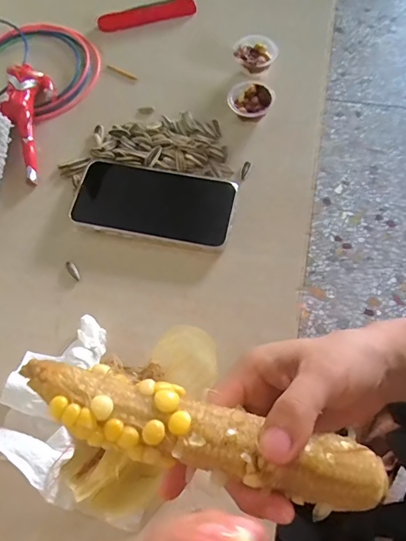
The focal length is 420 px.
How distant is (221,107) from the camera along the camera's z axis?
1.419ft

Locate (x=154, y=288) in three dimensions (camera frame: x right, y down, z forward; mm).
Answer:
(-42, 16, 362)

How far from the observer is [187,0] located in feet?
1.58

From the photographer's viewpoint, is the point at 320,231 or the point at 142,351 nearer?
the point at 142,351

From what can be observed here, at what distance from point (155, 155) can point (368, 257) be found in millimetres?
850

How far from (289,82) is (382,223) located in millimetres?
803

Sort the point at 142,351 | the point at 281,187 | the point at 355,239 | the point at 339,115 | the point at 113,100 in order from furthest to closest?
1. the point at 339,115
2. the point at 355,239
3. the point at 113,100
4. the point at 281,187
5. the point at 142,351

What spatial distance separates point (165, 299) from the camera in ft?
1.17

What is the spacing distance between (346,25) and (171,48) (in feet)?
3.69

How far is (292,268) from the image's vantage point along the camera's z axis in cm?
37.0

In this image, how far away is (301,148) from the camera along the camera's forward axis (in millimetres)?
432

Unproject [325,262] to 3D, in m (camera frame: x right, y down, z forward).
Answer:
(0.318, -0.021, 1.092)

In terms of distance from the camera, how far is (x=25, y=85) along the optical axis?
1.411 feet

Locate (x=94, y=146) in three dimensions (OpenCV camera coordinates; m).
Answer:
(-0.109, -0.124, 0.419)

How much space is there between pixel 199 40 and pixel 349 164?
85.3cm

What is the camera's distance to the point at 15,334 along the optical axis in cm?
35.4

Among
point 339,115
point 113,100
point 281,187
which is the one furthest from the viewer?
point 339,115

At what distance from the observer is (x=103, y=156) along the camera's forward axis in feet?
1.33

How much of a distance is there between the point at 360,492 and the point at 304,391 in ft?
0.17

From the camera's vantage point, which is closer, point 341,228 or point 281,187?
point 281,187

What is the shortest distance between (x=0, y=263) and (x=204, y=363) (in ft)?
0.69

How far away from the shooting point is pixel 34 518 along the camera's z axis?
0.977ft

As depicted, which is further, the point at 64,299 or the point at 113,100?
the point at 113,100
